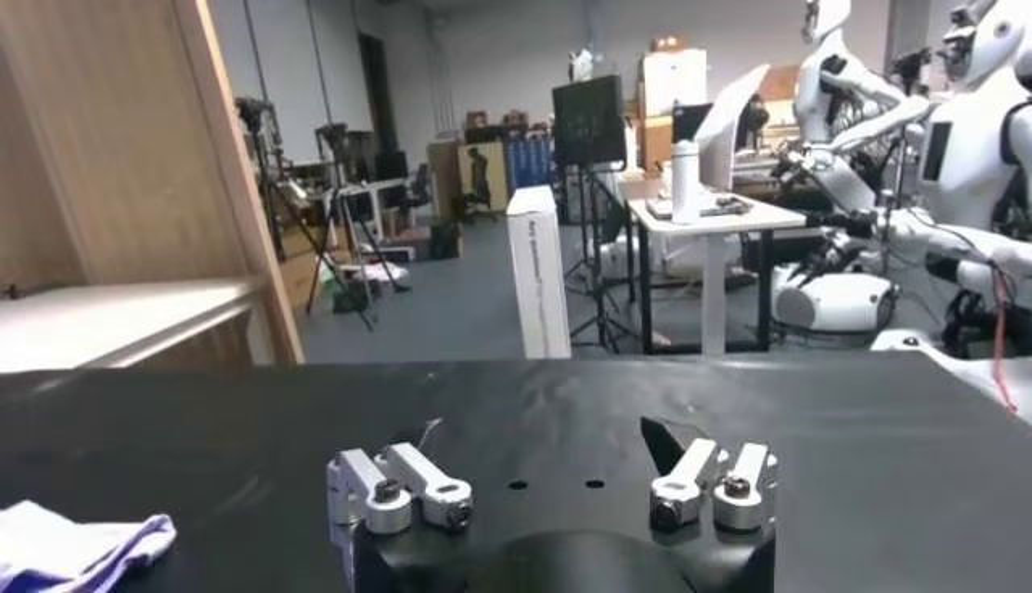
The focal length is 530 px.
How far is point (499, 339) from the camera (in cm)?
303.7
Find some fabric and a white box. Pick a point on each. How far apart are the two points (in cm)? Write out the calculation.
Fabric: pixel (62, 556), depth ≈ 32.7 cm
White box: pixel (532, 207), depth ≈ 126.3 cm
Gap across the image ≈ 50.3 cm
Depth gap = 126.3 - 32.7 = 93.6 cm
Total distance = √(gap across the image² + depth gap²) = √(50.3² + 93.6²) = 106.3 cm
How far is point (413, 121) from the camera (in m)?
7.490
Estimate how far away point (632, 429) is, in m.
0.460
